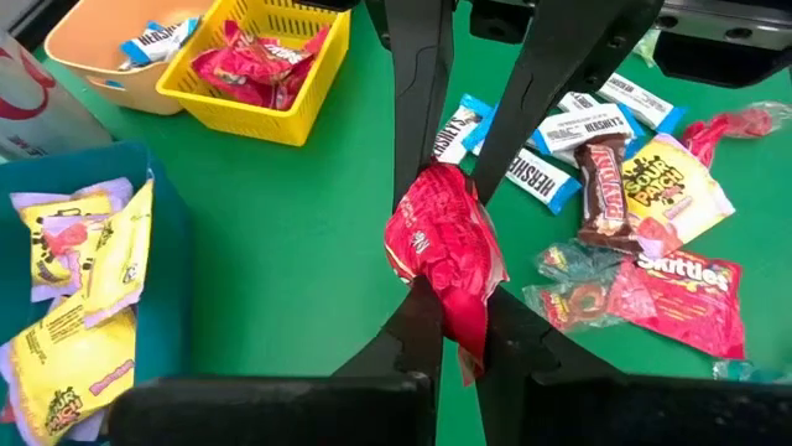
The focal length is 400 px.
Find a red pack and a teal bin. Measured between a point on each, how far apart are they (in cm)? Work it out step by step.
Red pack: at (688, 280), depth ≈ 27.0 cm
Teal bin: at (62, 174), depth ≈ 27.0 cm
Offset across the image ≈ 43.2 cm
Depth offset = 27.0 - 27.0 = 0.0 cm
Total distance = √(offset across the image² + depth offset²) = √(43.2² + 0.0²) = 43.2 cm
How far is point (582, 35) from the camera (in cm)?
10.7
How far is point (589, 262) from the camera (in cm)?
27.2
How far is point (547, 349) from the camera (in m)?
0.065
